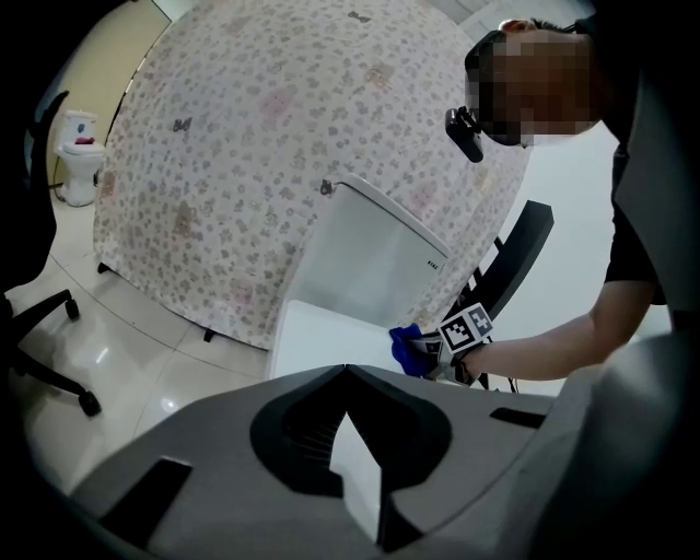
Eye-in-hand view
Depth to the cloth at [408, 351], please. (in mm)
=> Approximately 381 millimetres
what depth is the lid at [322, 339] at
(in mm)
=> Approximately 298 millimetres
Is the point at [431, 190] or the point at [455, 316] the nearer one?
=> The point at [455, 316]
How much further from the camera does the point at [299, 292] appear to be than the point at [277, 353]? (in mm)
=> Approximately 142 millimetres
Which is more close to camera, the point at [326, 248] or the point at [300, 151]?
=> The point at [326, 248]
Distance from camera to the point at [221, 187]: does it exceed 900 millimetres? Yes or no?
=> No
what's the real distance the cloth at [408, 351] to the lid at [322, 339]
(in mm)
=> Approximately 224 millimetres
